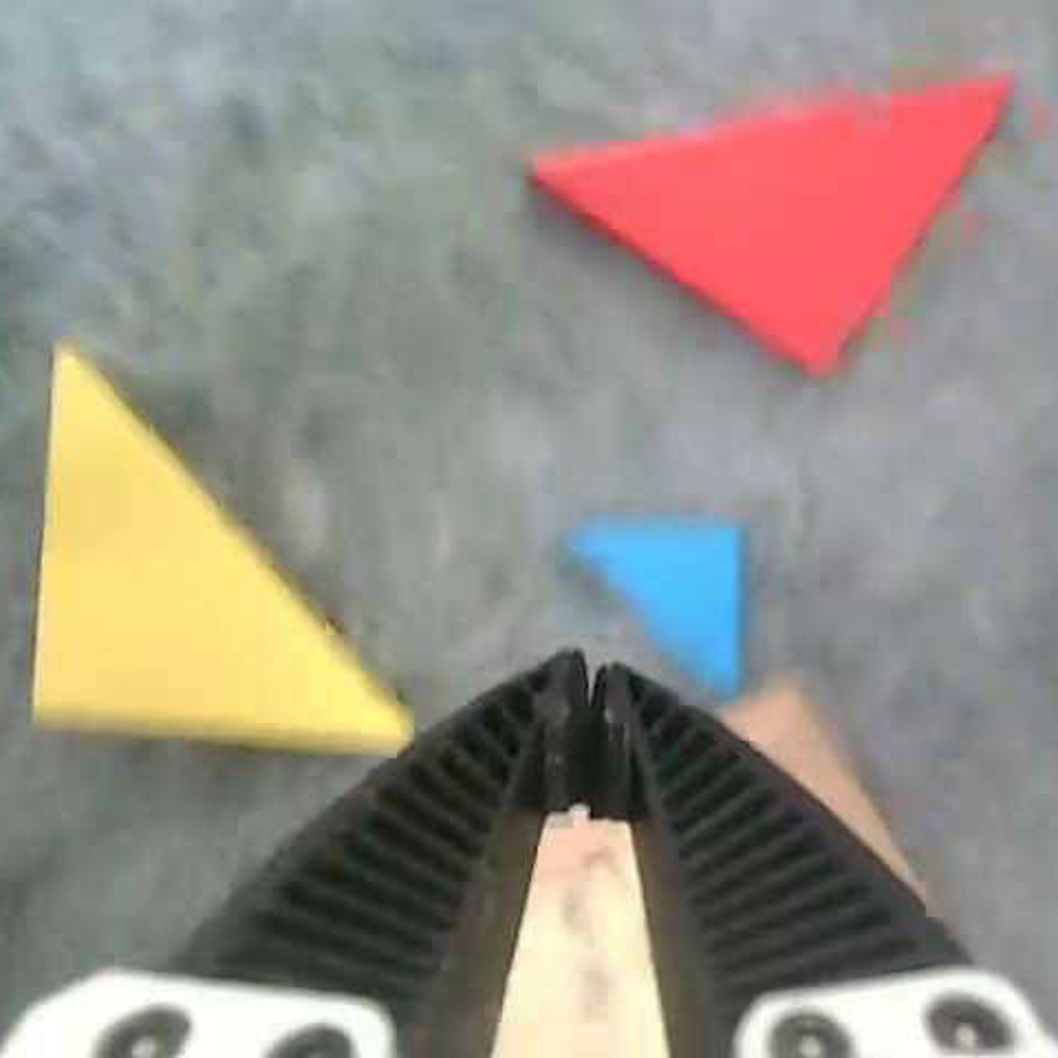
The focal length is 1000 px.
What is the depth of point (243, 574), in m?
0.20
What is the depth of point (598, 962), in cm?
22.1
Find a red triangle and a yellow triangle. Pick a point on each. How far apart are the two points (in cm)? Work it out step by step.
Red triangle: pixel (787, 190), depth ≈ 21.0 cm
Yellow triangle: pixel (159, 583), depth ≈ 19.6 cm
Difference in the image plane ≈ 14.9 cm
Depth difference = 21.0 − 19.6 = 1.4 cm
Straight-line distance = √(difference in the image plane² + depth difference²) = √(14.9² + 1.4²) = 15.0 cm
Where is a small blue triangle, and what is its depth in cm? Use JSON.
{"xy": [677, 583], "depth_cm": 21.7}
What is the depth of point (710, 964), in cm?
8.1
